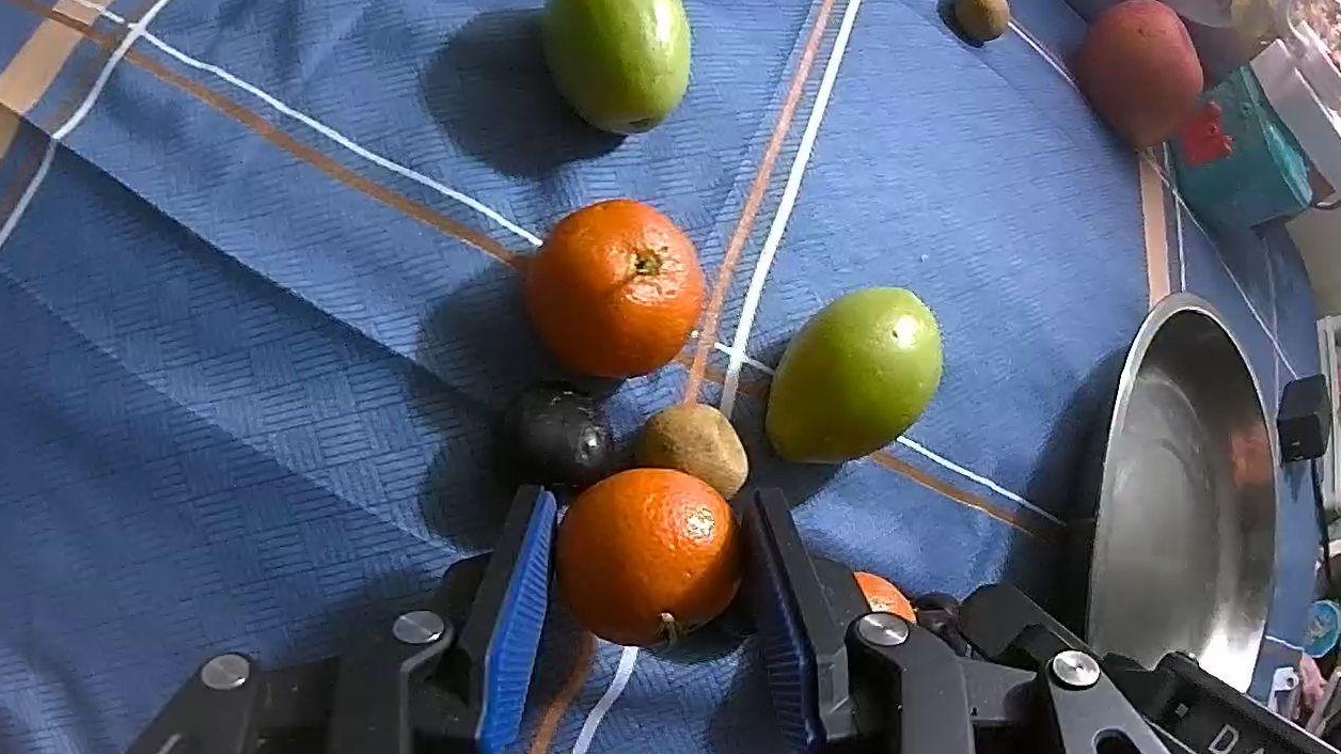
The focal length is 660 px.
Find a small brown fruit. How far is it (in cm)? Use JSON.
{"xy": [692, 439], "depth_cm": 14.1}
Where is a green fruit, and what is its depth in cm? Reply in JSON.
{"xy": [857, 372], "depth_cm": 14.6}
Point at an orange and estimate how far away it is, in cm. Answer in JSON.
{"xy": [644, 555], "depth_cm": 10.3}
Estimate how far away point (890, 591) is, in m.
0.141
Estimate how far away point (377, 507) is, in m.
0.133
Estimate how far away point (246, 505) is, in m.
0.123
